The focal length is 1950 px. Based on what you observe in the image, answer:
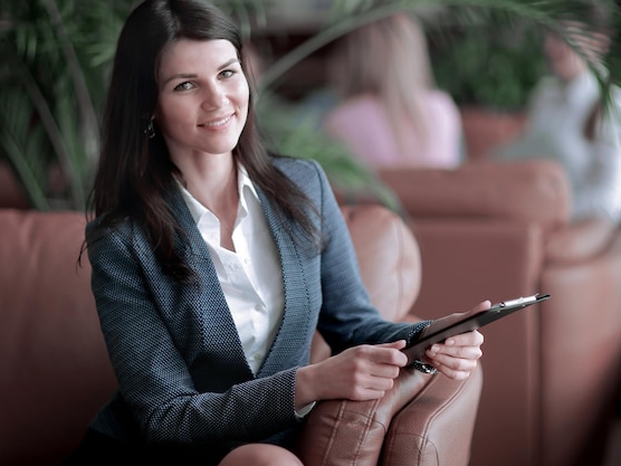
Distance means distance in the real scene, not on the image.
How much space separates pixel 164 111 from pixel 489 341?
1.75 m

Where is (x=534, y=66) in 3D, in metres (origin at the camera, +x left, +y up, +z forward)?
(-1.30, 0.96, 11.31)

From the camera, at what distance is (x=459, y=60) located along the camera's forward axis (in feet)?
37.5

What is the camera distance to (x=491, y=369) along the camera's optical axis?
15.3ft

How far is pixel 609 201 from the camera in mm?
6530

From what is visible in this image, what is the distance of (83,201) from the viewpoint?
488 centimetres

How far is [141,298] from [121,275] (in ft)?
0.16

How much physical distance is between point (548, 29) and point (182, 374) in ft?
5.77

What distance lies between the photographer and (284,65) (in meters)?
5.01

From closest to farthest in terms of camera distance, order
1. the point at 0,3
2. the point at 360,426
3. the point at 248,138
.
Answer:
the point at 360,426
the point at 248,138
the point at 0,3

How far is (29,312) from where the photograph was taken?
3.83 metres

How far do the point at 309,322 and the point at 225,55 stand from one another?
496 millimetres

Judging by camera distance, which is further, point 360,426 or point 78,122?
point 78,122

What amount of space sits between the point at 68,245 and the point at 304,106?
7.84m

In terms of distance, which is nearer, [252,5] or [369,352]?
[369,352]

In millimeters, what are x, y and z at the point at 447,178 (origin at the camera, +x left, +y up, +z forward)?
(-333, 133, 4760)

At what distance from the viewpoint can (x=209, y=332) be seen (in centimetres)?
308

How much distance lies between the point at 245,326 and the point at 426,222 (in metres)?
1.57

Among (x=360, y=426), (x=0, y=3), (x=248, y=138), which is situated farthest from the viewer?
(x=0, y=3)

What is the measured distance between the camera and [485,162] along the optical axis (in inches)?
195

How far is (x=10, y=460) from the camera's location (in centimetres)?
380

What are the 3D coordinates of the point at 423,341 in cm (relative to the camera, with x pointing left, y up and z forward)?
(-17, -16, 285)

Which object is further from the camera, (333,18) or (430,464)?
(333,18)
